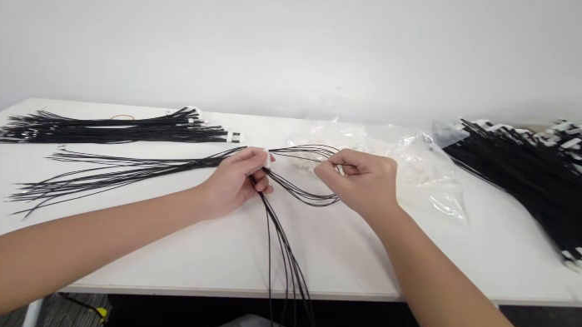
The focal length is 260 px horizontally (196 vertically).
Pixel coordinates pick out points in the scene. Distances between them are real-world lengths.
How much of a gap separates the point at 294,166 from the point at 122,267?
0.278 m

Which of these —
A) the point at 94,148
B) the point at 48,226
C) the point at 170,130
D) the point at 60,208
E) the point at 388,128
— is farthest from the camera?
the point at 388,128

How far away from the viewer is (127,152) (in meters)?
0.398

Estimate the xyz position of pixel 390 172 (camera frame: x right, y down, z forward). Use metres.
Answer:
(0.102, 0.009, 0.305)

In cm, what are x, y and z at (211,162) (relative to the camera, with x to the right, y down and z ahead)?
(-12.6, 0.0, 41.9)

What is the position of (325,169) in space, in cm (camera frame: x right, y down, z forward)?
(3.7, 0.7, 31.3)

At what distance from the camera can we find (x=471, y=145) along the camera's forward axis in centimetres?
57.7

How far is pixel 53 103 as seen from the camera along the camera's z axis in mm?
460

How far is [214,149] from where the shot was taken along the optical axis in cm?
44.1

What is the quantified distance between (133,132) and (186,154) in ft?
0.390

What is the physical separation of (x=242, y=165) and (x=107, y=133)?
28.0cm

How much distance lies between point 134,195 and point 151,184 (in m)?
0.029

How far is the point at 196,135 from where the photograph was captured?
0.457m

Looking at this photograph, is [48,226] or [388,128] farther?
[388,128]

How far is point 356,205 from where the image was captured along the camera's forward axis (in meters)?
0.317

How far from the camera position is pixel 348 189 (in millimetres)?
308

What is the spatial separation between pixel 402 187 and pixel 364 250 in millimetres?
140

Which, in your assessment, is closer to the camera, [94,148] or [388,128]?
[94,148]

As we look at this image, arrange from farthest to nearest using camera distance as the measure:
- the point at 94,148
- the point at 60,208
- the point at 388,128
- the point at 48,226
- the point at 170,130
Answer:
the point at 388,128
the point at 170,130
the point at 94,148
the point at 60,208
the point at 48,226

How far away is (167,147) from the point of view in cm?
42.2

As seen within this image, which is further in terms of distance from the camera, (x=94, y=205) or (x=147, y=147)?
(x=147, y=147)

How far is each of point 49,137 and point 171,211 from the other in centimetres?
30.4

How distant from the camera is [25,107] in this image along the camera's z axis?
43.2 cm
